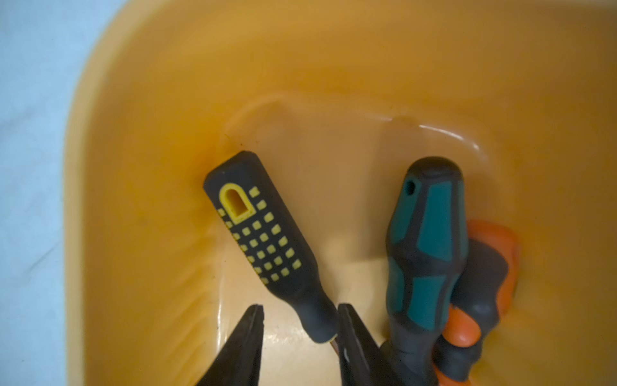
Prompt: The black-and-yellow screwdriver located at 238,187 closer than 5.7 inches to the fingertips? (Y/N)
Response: Y

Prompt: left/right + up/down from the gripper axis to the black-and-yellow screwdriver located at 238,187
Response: 1.0 inches left / 2.0 inches up

